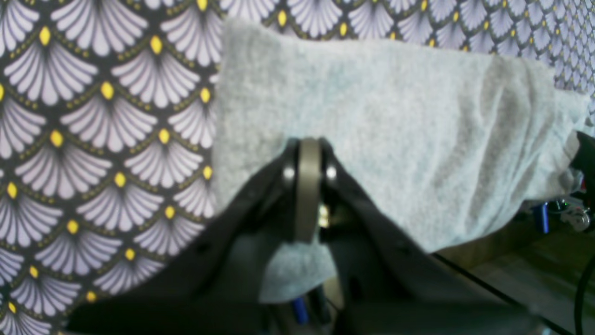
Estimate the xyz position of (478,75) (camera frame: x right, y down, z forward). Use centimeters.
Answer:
(11.8, -6.3, 16.8)

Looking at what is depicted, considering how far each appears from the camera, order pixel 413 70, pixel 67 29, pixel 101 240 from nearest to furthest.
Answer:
pixel 67 29 → pixel 101 240 → pixel 413 70

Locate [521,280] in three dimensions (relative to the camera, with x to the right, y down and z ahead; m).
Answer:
(1.704, 0.858, 1.938)

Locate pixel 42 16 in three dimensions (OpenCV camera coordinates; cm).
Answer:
(-9.6, -5.7, 9.0)

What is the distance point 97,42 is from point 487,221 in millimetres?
261

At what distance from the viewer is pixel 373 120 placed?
0.137 meters

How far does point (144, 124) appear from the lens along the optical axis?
0.115 m

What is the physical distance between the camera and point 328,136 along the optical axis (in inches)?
5.07

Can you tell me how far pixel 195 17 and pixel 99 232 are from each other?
11.0 centimetres

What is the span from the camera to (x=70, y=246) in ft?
0.380

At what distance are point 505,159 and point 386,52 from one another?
12.3cm

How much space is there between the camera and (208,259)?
61 millimetres

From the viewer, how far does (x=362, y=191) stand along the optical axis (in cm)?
8.8

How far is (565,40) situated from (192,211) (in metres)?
0.394

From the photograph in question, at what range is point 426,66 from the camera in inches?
5.87

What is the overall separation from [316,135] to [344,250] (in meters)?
0.061

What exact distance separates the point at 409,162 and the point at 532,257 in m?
2.844

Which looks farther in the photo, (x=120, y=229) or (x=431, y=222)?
(x=431, y=222)

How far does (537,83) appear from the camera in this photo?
0.193 meters

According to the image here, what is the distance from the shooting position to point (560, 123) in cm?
24.5

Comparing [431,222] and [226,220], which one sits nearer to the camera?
[226,220]

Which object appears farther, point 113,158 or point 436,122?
point 436,122

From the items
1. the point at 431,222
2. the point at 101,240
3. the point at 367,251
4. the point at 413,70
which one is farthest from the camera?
the point at 431,222
